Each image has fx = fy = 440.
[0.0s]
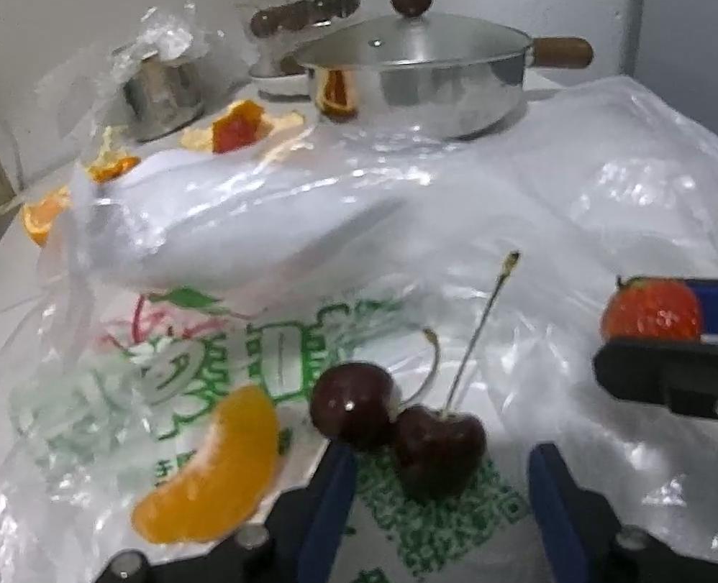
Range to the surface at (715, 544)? I'd say 8.5 cm.
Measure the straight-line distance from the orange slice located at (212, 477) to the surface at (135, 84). I get 39.8 cm.
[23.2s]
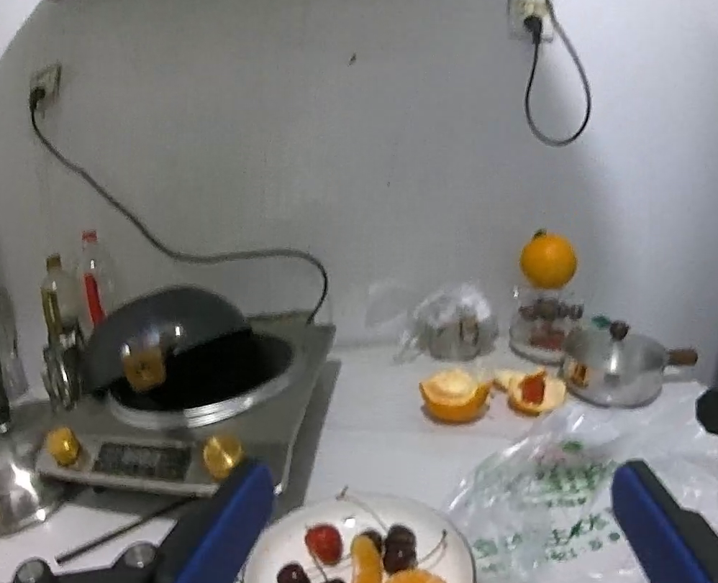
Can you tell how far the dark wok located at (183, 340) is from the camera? Approximately 54.4 cm.
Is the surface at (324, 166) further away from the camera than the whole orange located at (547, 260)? yes
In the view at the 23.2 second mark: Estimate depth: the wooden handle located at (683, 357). Looks like 52.9 cm.
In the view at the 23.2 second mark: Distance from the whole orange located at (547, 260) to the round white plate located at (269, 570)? approx 57.9 cm
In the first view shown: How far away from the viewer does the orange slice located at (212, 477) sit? 11.5 cm or so.
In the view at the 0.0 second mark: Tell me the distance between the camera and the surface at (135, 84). Its depth is about 36.0 cm.
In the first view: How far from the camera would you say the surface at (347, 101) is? Around 27.1 cm.
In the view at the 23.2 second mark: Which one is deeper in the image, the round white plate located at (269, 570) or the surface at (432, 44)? Looks like the surface at (432, 44).
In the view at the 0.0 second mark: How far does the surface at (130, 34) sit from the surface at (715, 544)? That's roughly 54.8 cm.
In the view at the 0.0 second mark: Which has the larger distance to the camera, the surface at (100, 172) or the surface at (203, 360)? The surface at (100, 172) is the more distant one.
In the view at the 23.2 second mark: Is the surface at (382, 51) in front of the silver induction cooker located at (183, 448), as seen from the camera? no
